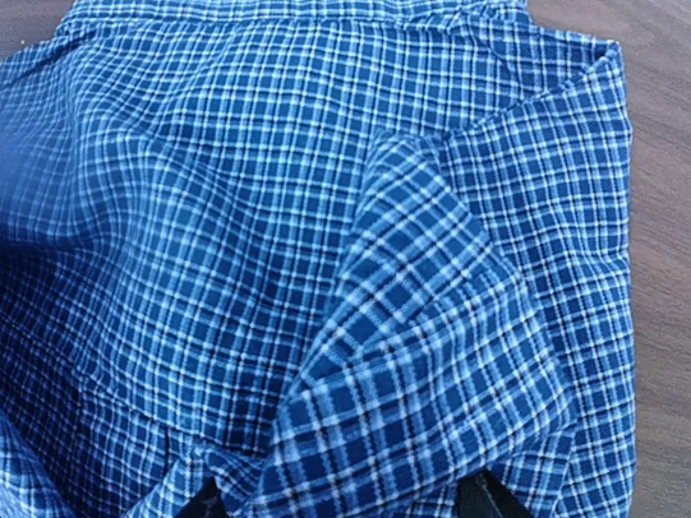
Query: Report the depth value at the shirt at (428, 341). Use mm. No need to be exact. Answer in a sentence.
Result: That's 86 millimeters.
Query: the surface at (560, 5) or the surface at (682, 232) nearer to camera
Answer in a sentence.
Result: Pretty sure it's the surface at (682, 232).
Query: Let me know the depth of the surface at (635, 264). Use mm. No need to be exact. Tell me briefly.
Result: About 118 millimeters.
